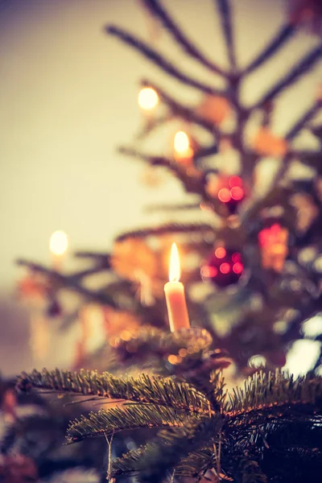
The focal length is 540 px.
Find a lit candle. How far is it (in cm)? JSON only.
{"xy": [175, 295], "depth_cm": 36.0}
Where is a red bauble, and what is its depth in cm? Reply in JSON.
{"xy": [224, 267], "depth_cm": 56.4}
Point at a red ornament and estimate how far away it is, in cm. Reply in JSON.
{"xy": [274, 246], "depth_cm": 61.3}
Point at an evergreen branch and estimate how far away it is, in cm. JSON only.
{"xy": [117, 388], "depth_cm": 32.8}
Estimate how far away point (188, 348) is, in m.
0.299
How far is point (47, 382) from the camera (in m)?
0.318
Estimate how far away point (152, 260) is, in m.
0.652
